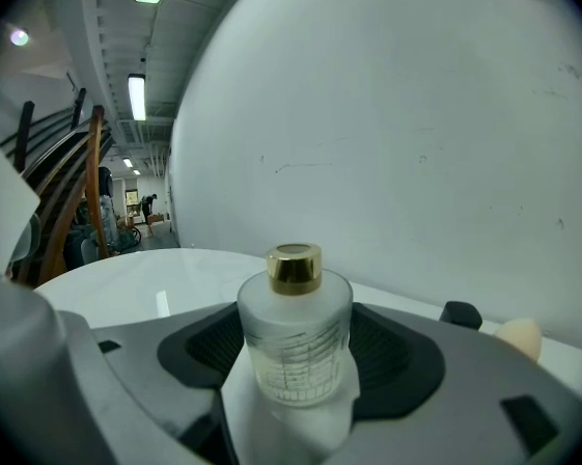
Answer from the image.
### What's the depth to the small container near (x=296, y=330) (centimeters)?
6.7 cm

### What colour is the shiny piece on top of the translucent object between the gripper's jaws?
Gold

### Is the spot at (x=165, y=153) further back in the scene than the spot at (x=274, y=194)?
Yes

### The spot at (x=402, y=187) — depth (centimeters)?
16.1 cm

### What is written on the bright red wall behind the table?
The wall is white, not red, with only scuff marks.

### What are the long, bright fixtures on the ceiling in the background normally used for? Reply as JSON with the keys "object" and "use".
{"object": "ceiling light", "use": "lighting up the room"}

